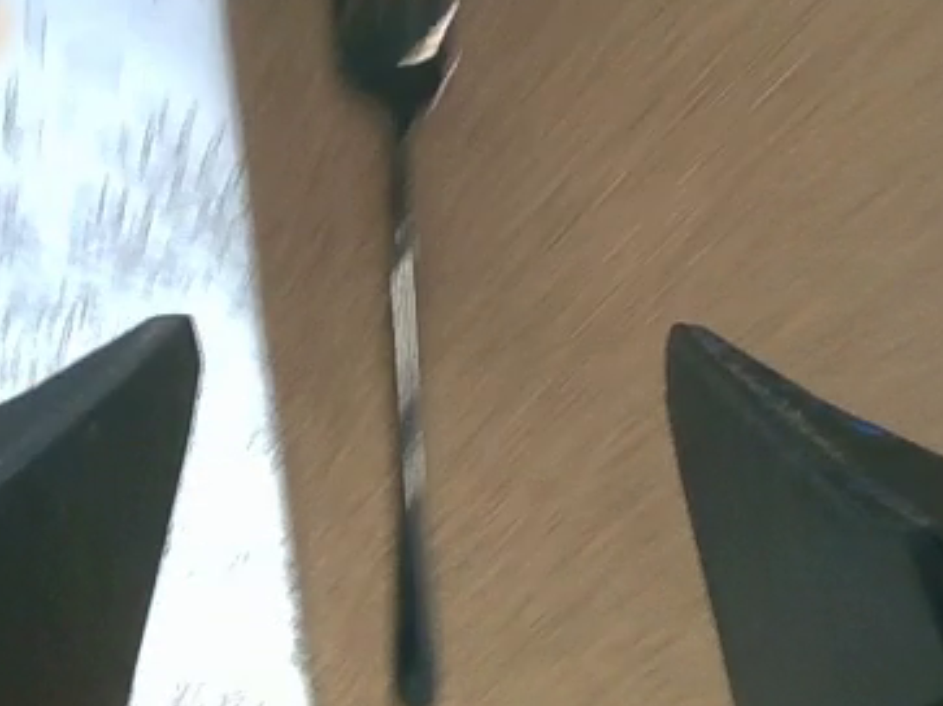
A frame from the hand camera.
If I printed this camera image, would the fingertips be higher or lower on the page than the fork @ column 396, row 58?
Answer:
lower
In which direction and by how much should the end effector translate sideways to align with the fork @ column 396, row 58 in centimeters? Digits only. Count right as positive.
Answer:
-0.7
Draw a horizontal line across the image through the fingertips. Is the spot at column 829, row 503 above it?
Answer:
no
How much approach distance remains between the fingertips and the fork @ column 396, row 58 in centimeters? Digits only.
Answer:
7.2
